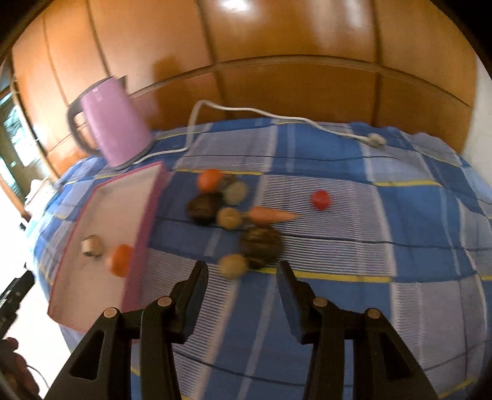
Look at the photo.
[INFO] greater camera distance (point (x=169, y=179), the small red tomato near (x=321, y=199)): point (x=169, y=179)
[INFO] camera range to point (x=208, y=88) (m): 0.402
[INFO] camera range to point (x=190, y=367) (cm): 12.5
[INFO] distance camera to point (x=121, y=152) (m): 0.377
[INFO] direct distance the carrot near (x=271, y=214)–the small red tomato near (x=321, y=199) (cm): 6.4
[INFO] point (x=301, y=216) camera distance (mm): 222
